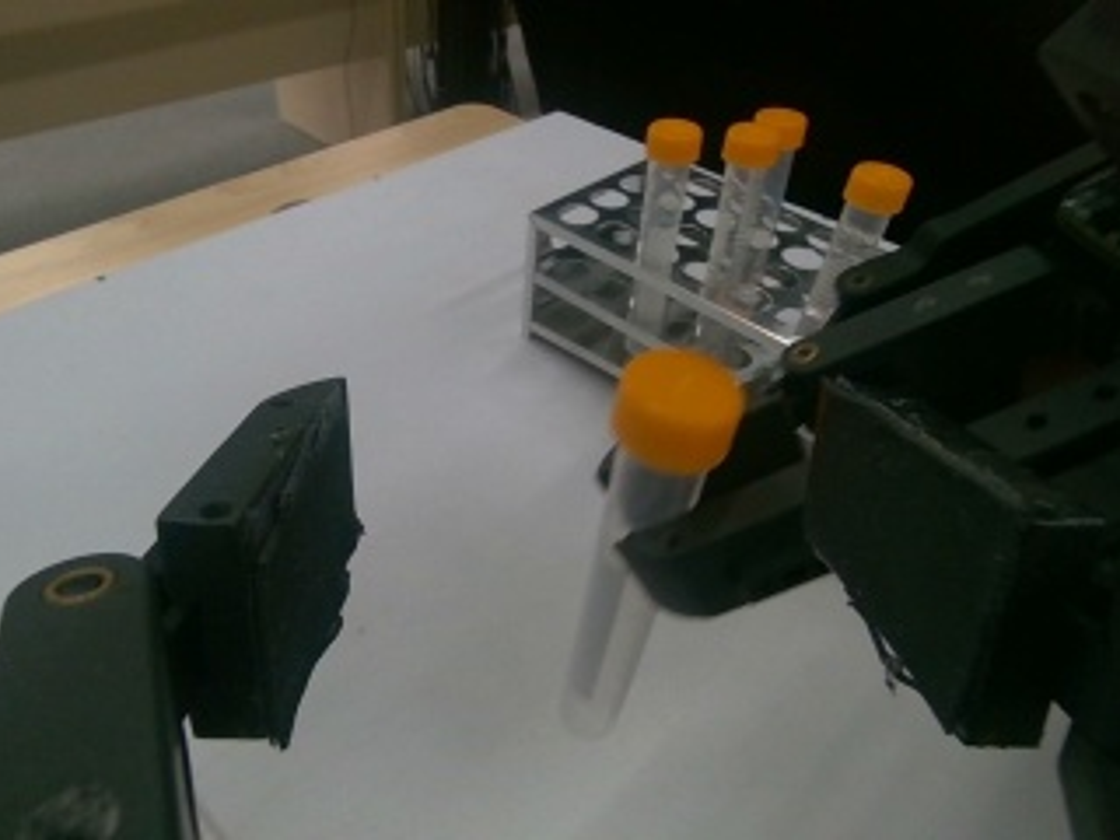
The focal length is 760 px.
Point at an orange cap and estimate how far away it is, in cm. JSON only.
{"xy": [680, 400], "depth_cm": 12.9}
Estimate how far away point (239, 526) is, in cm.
6.9
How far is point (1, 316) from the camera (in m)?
0.401
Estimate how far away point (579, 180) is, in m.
0.551
